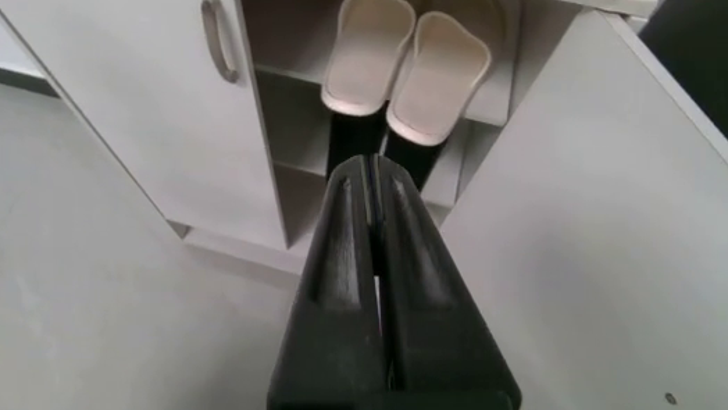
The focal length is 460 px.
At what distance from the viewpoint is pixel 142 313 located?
3.100 ft

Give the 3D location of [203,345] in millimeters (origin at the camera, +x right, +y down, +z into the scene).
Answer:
(-337, 293, 934)

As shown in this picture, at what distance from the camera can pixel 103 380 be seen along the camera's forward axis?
0.92 meters

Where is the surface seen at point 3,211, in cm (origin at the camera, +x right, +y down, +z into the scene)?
(-85.7, 1.7, 102.1)

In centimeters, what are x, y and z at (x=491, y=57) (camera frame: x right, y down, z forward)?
(14.2, -16.6, 51.6)

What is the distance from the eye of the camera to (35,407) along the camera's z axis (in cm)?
90.3

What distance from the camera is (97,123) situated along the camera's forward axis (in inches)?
25.79

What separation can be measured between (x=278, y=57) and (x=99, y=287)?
0.73m

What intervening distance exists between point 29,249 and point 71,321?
0.687 feet

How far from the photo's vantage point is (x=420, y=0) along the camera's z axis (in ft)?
1.82

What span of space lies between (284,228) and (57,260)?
1.849ft

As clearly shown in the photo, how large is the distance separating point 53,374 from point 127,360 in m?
0.16

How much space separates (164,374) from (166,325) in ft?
0.32

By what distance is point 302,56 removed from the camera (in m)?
0.55

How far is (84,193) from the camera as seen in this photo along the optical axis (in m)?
1.05

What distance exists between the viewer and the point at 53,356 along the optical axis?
92.8 centimetres

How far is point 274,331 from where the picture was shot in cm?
95.7
